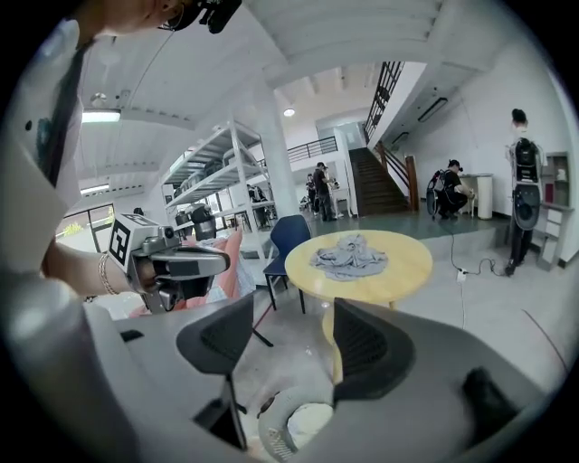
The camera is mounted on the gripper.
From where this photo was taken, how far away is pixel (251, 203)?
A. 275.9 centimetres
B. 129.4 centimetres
B. 129.4 centimetres
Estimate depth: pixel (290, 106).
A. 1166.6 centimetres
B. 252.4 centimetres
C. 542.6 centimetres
C. 542.6 centimetres
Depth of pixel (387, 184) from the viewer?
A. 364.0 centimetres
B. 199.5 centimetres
A. 364.0 centimetres
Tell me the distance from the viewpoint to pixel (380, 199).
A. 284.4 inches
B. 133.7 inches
B. 133.7 inches
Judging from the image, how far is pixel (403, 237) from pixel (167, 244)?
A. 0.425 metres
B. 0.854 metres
B. 0.854 metres
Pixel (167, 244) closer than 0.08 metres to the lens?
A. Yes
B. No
B. No
